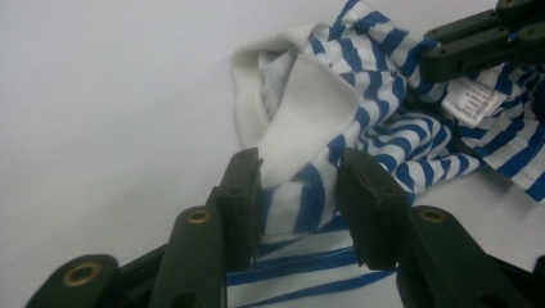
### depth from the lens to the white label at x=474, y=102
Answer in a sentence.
The camera is separated from the white label at x=474, y=102 by 6.5 in.

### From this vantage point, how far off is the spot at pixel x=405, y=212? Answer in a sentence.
In this image, the depth of the spot at pixel x=405, y=212 is roughly 2.7 in.

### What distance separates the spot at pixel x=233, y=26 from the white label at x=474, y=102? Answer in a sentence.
The real-world distance between the spot at pixel x=233, y=26 and the white label at x=474, y=102 is approximately 7.3 in.

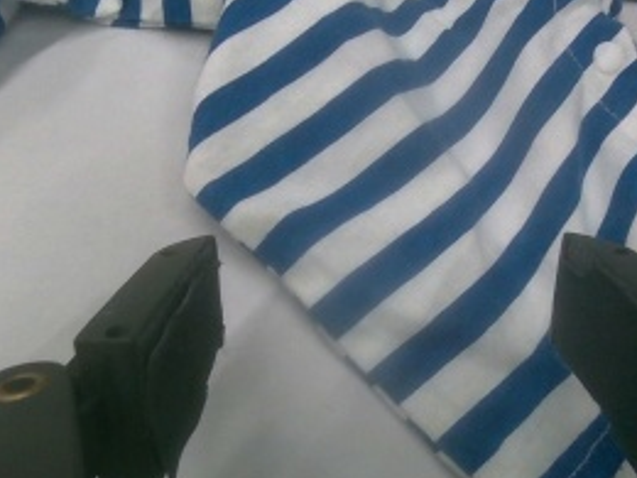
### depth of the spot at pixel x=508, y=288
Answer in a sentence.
The camera is separated from the spot at pixel x=508, y=288 by 4.9 in.

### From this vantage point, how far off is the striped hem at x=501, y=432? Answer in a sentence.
In this image, the depth of the striped hem at x=501, y=432 is roughly 4.2 in.

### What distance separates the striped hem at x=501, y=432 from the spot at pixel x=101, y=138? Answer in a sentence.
The real-world distance between the striped hem at x=501, y=432 and the spot at pixel x=101, y=138 is approximately 4.8 in.

